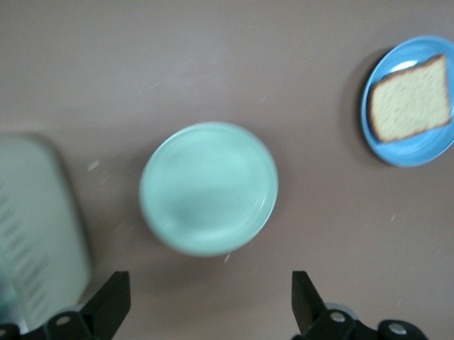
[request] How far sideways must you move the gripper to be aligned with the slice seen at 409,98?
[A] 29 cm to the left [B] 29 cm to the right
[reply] B
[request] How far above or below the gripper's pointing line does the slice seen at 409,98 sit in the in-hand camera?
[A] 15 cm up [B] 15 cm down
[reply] A
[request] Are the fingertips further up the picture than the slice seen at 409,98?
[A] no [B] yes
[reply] A
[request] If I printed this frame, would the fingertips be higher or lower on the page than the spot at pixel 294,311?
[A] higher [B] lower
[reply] A
